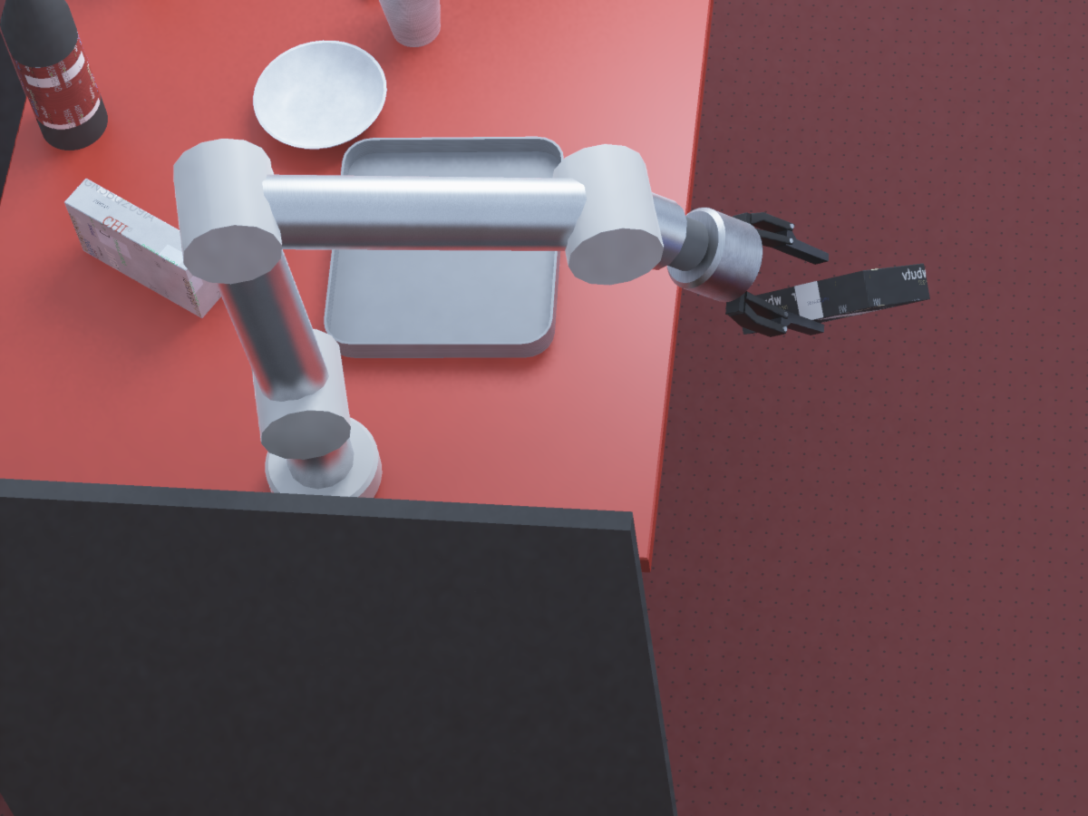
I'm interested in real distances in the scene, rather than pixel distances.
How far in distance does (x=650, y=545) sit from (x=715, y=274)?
33.5 centimetres

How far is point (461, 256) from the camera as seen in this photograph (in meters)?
3.33

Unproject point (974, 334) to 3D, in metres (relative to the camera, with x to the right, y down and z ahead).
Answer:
(0.592, -0.102, 4.288)

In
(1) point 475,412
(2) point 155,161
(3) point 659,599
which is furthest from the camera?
(3) point 659,599

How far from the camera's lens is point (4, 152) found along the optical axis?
14.395 feet

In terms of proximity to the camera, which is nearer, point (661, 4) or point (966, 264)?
point (661, 4)

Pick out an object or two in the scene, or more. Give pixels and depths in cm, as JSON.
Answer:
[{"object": "bowl", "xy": [319, 94], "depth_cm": 345.7}, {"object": "tray", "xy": [445, 283], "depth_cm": 330.9}]

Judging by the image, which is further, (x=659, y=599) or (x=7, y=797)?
(x=659, y=599)

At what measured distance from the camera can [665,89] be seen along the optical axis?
11.216 ft

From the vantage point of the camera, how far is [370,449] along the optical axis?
3.17 metres

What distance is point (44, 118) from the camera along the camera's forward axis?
3411 mm

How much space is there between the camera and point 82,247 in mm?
3374

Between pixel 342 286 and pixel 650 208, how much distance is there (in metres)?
0.56

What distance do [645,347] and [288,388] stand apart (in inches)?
17.17

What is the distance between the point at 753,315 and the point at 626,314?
12.42 inches

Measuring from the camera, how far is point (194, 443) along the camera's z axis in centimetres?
323.8

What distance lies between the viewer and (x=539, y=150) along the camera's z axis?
3385 millimetres

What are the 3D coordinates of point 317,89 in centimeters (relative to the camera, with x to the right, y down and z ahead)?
(-25.1, -35.4, 346.1)
